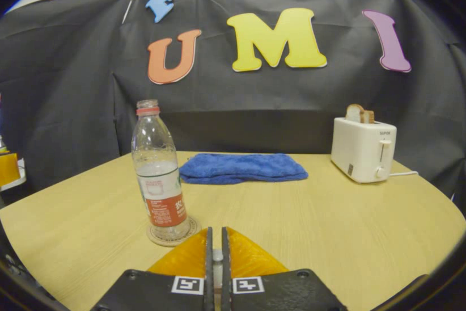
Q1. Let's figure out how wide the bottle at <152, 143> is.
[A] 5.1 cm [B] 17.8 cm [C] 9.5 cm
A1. [A] 5.1 cm

